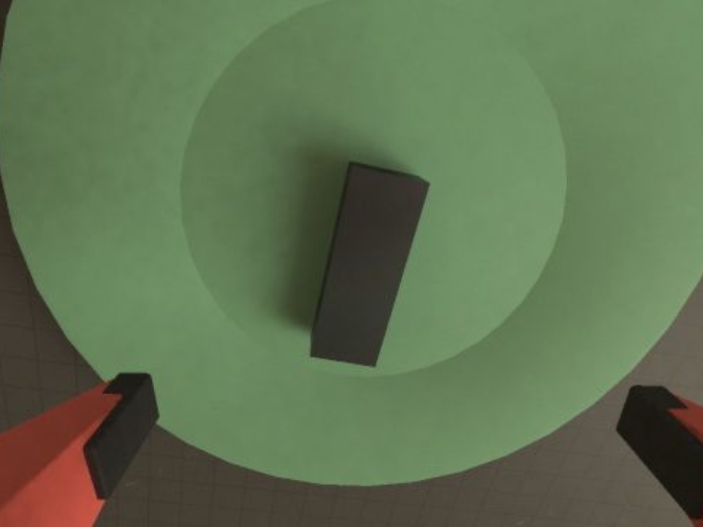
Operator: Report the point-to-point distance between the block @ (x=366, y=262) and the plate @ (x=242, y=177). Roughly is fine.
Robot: 53 millimeters
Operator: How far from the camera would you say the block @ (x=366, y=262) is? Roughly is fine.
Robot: 132 millimeters
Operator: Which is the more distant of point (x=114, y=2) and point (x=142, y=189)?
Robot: point (x=142, y=189)
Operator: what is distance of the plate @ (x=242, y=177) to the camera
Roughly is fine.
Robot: 134 millimeters
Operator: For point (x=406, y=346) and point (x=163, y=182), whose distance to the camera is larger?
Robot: point (x=406, y=346)
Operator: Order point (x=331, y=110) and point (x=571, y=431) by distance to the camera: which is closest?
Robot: point (x=331, y=110)
